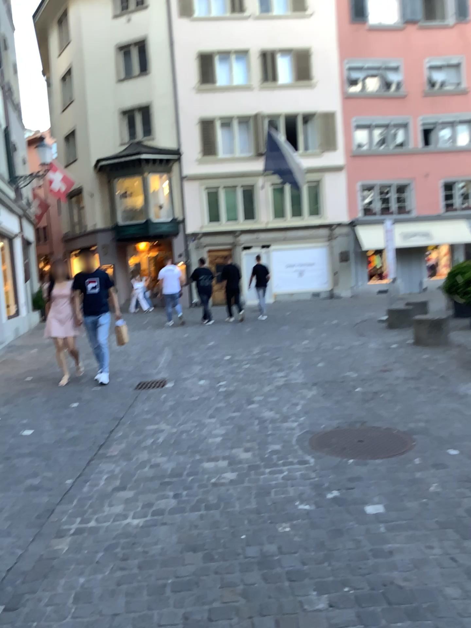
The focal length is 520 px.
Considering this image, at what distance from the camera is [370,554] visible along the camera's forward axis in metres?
2.24

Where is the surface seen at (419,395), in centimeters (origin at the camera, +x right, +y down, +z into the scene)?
(164, 78, 461)

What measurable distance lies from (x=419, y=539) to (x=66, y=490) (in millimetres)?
2081

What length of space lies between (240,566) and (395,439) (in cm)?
178

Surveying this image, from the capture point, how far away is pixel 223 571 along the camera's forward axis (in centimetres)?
222

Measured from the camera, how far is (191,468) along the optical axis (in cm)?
342

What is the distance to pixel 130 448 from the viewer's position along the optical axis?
3.93 meters

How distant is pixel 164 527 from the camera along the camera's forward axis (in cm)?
265

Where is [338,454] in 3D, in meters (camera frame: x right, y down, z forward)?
(0.69, 0.97, 3.45)

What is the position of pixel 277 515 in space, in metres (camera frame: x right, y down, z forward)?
(0.22, 1.07, 2.66)

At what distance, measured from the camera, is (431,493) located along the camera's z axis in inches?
110

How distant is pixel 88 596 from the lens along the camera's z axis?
7.04ft

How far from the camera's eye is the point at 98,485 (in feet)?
10.7

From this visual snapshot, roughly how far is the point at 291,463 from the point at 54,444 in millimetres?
1978

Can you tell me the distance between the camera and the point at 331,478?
3066 mm
